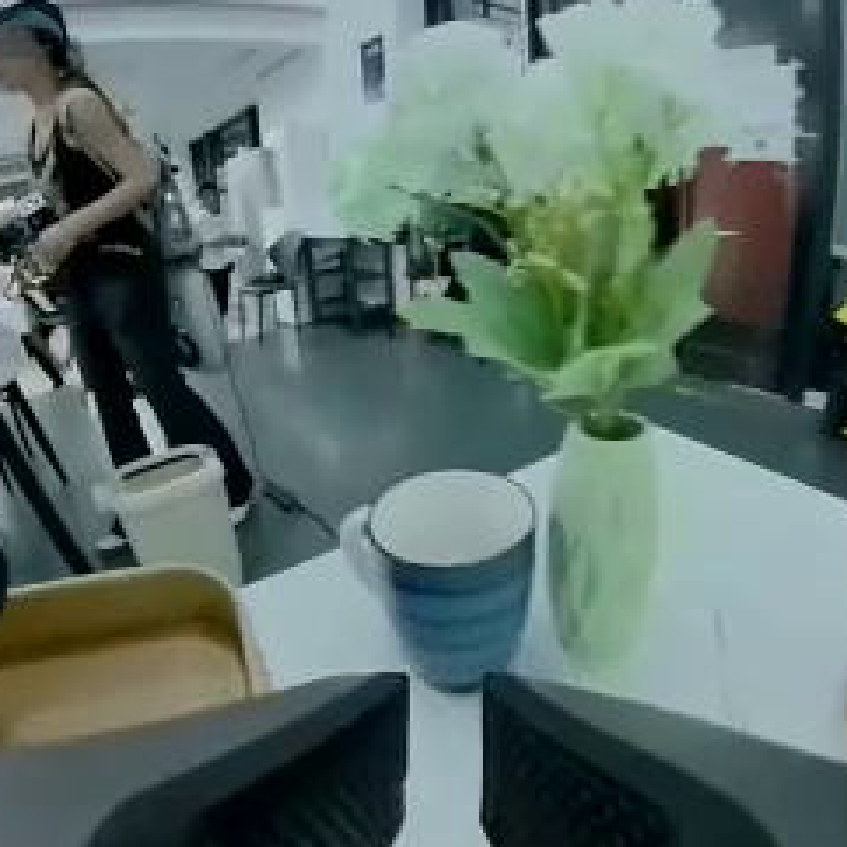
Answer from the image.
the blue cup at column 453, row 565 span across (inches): 2.4
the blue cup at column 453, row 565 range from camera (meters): 0.204
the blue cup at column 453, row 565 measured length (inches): 4.2
